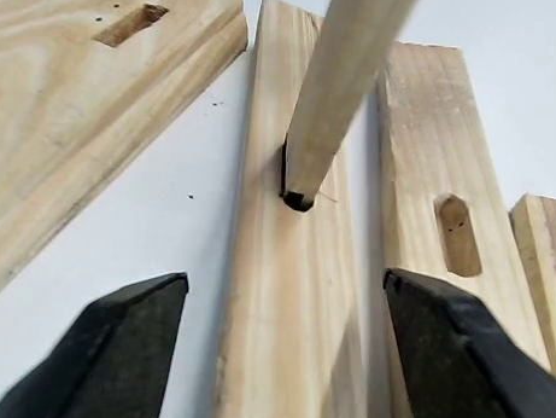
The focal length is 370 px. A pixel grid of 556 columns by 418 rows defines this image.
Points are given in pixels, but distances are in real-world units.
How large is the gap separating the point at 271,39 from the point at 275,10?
0.03m

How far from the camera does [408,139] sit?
0.14 metres

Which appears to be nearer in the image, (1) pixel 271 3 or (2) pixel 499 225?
(2) pixel 499 225

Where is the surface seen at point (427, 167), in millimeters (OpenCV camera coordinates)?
(57, -16, 137)

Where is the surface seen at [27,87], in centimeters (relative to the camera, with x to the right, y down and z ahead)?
(-9.2, -4.4, 14.5)

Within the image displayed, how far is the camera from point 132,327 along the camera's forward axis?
0.235 feet

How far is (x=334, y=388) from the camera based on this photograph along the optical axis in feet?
0.29

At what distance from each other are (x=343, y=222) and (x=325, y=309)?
0.101ft

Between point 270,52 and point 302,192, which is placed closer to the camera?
point 302,192

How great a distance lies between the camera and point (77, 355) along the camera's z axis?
6.1 centimetres

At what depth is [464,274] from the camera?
11.6 cm

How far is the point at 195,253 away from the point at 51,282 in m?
0.04

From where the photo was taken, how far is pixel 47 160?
12.4 centimetres

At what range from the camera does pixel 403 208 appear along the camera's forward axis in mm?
124

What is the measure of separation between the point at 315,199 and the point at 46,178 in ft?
0.28

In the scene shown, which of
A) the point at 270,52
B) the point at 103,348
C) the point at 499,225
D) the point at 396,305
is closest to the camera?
the point at 103,348

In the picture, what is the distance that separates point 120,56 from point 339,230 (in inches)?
4.57

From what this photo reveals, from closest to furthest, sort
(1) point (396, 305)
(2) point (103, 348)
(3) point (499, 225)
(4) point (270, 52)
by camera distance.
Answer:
(2) point (103, 348), (1) point (396, 305), (3) point (499, 225), (4) point (270, 52)

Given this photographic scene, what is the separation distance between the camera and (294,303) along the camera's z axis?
0.10 meters

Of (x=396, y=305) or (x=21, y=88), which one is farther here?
(x=21, y=88)

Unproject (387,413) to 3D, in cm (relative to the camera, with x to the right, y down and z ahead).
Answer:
(3.1, 5.8, 9.8)

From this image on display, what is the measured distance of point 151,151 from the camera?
15.7 cm
